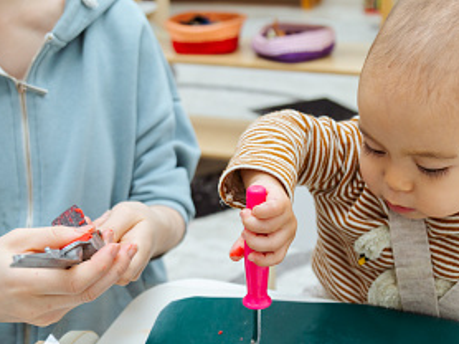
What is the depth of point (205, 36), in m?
2.359
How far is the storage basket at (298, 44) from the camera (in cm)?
227.1
